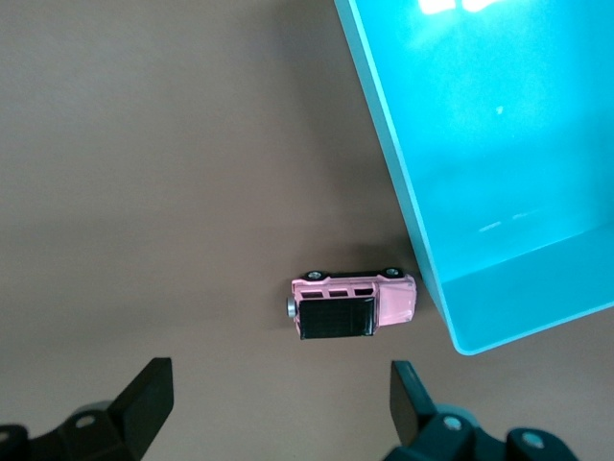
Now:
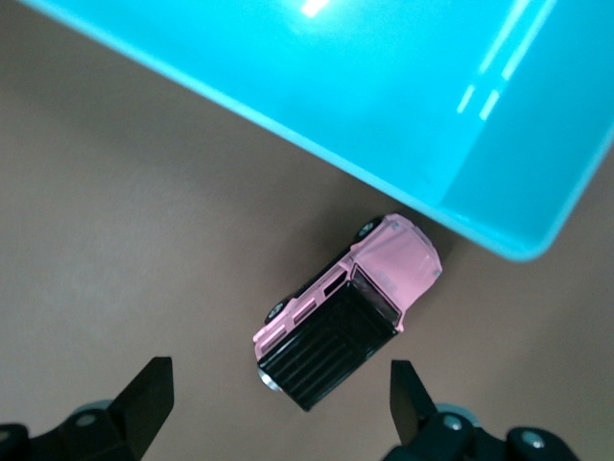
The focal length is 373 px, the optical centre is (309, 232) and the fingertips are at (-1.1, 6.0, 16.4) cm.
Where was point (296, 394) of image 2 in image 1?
[304, 327]
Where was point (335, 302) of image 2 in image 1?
[360, 302]
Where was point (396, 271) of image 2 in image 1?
[392, 306]
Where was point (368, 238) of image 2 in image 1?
[392, 280]
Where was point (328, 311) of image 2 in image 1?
[352, 304]
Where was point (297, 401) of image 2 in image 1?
[301, 330]
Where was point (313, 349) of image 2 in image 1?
[331, 314]
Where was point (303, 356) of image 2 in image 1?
[323, 314]
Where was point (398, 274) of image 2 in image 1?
[392, 308]
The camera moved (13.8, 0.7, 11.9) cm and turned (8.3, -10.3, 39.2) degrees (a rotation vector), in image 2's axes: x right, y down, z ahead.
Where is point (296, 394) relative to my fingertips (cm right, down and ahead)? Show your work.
Match in image 1: (304, 327)
Lens distortion: small
Corrected for the turn = (304, 327) rotated by (-8.3, 10.3, -39.2) degrees = (453, 344)
Shift in x = 453 - 296 = 157 px
Pixels from centre = 453 - 309 = 144 px
Depth = (focal length * move right - pixels from centre * move ahead) / shift = (373 * 13.8 - 144 * 11.9) / 157 = (5147.4 - 1713.6) / 157 = 3433.8 / 157 = 21.9 cm
Right of the camera = (x - centre x) * depth / focal length = (296 - 309) * 21.9 / 373 = -0.8 cm
Down from the camera = (y - centre y) * depth / focal length = (394 - 232) * 21.9 / 373 = 9.5 cm
From the fingertips = (right, down, depth) - fingertips = (-0.8, 9.5, 21.9) - (-1.1, 6.0, 16.4) = (0.3, 3.5, 5.5) cm
Between the fingers? no
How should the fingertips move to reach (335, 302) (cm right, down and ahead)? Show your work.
Match in image 1: (360, 302)
Lens distortion: small
Corrected for the turn = (360, 302) rotated by (-8.3, 10.3, -39.2) degrees = (483, 285)
Shift in x = 483 - 335 = 148 px
Pixels from centre = 483 - 309 = 174 px
Depth = (focal length * move right - pixels from centre * move ahead) / shift = (373 * 13.8 - 174 * 11.9) / 148 = (5147.4 - 2070.6) / 148 = 3076.8 / 148 = 20.8 cm
Right of the camera = (x - centre x) * depth / focal length = (335 - 309) * 20.8 / 373 = 1.4 cm
Down from the camera = (y - centre y) * depth / focal length = (302 - 232) * 20.8 / 373 = 3.9 cm
From the fingertips = (right, down, depth) - fingertips = (1.4, 3.9, 20.8) - (-1.1, 6.0, 16.4) = (2.5, -2.1, 4.4) cm
Between the fingers? no
